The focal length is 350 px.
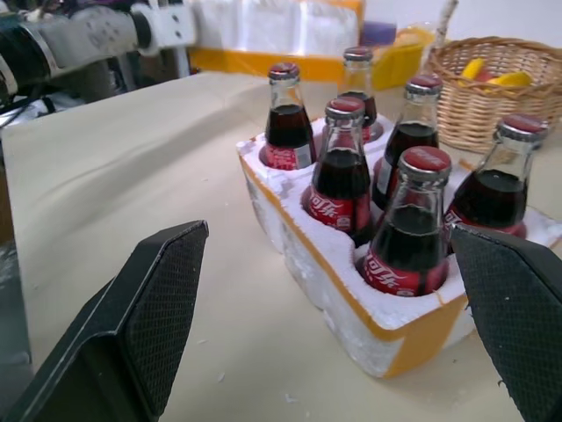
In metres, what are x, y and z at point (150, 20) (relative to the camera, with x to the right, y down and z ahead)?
(-0.157, -0.237, 0.425)

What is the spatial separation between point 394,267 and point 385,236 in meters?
0.020

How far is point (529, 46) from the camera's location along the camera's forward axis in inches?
20.42

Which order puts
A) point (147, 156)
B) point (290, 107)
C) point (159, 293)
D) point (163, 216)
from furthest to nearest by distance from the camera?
1. point (147, 156)
2. point (163, 216)
3. point (290, 107)
4. point (159, 293)

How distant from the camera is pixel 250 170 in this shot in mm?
341

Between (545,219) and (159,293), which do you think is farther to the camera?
(545,219)

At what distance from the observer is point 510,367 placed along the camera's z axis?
0.241 ft

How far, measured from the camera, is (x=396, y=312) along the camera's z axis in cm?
20.9

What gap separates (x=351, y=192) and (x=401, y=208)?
2.55 inches

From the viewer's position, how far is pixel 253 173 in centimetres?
33.7

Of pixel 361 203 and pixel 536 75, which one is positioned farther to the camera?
pixel 536 75

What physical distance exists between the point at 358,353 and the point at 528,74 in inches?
20.49

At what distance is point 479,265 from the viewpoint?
8.7 centimetres

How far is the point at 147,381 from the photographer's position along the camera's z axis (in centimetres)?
6.4

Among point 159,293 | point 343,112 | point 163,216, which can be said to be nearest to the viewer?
point 159,293

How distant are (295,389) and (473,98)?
41.3 centimetres

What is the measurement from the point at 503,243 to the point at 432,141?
0.750ft

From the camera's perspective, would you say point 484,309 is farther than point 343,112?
No

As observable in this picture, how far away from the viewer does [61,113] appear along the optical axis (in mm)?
694

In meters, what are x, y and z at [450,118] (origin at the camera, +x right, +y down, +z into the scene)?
(0.240, -0.130, 0.479)

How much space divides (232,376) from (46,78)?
0.364 m

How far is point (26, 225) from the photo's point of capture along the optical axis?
444mm

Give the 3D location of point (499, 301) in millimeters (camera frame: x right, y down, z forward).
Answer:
(51, 20, 79)
